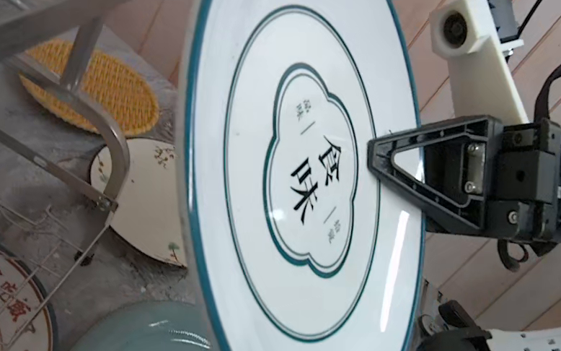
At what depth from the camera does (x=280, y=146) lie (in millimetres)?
188

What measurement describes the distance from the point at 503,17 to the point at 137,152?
1.529 ft

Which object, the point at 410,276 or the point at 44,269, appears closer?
the point at 410,276

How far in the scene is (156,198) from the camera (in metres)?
0.591

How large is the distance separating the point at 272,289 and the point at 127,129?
51.1 centimetres

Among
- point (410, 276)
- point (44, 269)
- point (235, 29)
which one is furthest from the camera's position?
point (44, 269)

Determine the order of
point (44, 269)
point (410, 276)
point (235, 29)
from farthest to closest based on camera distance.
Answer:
point (44, 269)
point (410, 276)
point (235, 29)

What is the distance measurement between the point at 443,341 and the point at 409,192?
0.957 ft

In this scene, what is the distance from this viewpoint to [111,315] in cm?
43.8

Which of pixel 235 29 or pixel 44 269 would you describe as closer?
pixel 235 29

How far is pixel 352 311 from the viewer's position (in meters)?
0.226

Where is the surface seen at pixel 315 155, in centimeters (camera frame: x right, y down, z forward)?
(1.6, -0.8, 21.1)

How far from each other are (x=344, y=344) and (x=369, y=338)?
0.064 ft

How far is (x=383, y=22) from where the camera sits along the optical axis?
9.90 inches

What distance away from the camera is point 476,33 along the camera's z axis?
0.941 feet

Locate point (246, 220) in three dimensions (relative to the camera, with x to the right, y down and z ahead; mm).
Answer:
(-11, 15, 167)

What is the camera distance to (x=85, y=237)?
508mm

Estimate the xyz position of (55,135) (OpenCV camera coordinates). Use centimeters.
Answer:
(-26.0, -4.3, 58.3)

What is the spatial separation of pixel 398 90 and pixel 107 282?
1.146 feet

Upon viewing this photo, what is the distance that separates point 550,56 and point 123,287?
2.054 feet

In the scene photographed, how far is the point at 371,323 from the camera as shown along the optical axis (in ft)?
0.762

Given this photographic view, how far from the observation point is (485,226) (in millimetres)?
271
